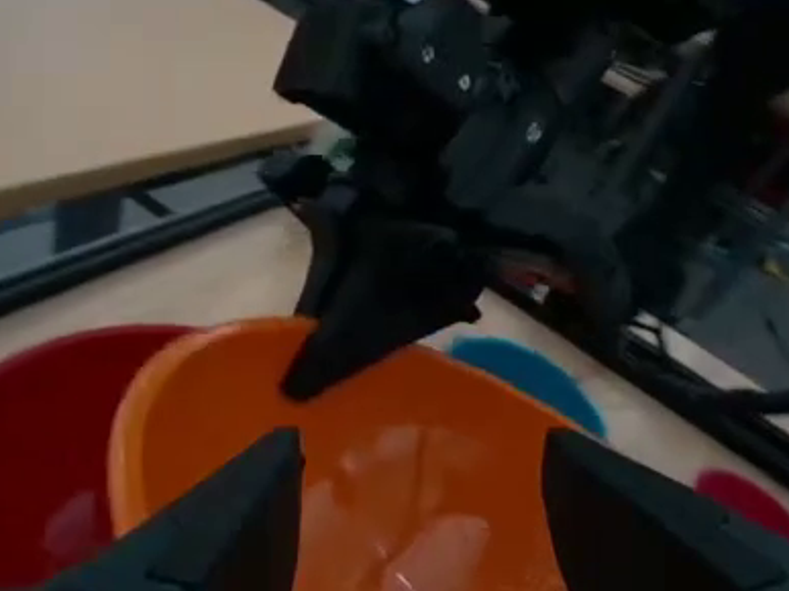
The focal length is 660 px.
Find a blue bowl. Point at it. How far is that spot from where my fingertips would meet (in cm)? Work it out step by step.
Where the fingertips would meet: at (437, 464), depth ≈ 11.0 cm
Blue bowl: at (527, 361), depth ≈ 58.0 cm
Forward = object depth - fingertip depth = 58.0 - 11.0 = 47.0 cm
Right of the fingertips ≈ 12.2 cm
Down from the fingertips ≈ -0.8 cm
Straight-line distance = √(forward² + right² + down²) = √(47.0² + 12.2² + (-0.8)²) = 48.6 cm
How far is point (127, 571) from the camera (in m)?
0.06
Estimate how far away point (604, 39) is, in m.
0.27
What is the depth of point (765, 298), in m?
3.50
